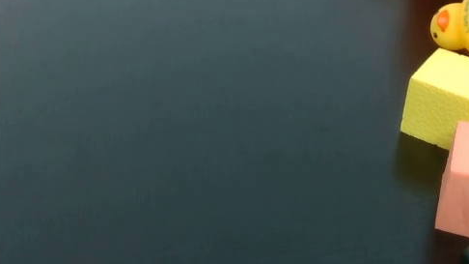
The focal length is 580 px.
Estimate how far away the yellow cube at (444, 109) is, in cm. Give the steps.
Physical span ≈ 4.6 cm
Opposite edges: (434, 144), (462, 56)
Apparent span = √((462 − 434)² + (144 − 56)²) = 92 px
Depth = focal length × physical span / apparent span = 580 × 4.6 / 92 = 29.0 cm
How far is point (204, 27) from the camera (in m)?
0.380
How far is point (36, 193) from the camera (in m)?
0.268
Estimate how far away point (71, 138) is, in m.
0.297
